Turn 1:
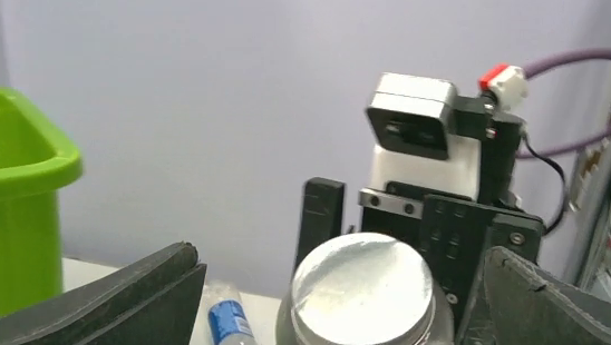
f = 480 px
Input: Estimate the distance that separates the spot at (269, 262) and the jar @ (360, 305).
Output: Roughly 76.0 centimeters
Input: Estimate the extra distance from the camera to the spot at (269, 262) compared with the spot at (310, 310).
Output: Roughly 74.5 centimeters
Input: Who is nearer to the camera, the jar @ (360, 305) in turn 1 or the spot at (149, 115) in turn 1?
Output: The jar @ (360, 305) in turn 1
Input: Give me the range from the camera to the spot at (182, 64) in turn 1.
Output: Roughly 83.7 centimeters
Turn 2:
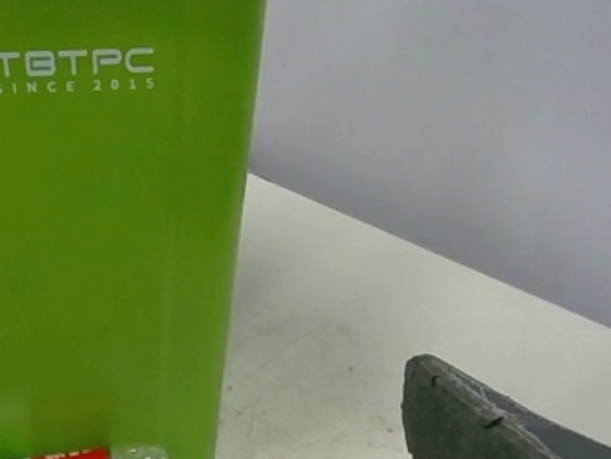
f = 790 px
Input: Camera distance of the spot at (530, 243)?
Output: Roughly 84.9 centimeters
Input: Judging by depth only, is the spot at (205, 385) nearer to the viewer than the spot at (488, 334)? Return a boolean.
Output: True
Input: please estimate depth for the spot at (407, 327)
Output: Roughly 73.6 centimeters
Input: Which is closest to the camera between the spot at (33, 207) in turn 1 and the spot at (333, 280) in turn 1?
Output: The spot at (333, 280) in turn 1
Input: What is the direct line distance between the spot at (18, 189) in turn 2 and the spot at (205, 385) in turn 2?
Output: Roughly 18.7 centimeters
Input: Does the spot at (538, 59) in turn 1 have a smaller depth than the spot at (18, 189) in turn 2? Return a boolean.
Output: False
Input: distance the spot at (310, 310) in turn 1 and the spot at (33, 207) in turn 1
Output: Roughly 31.0 centimeters
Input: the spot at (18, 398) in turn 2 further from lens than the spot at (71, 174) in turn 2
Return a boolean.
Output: True
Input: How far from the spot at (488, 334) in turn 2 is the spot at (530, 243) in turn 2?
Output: Roughly 15.1 centimeters
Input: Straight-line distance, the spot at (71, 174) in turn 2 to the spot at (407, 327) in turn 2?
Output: Roughly 42.3 centimeters
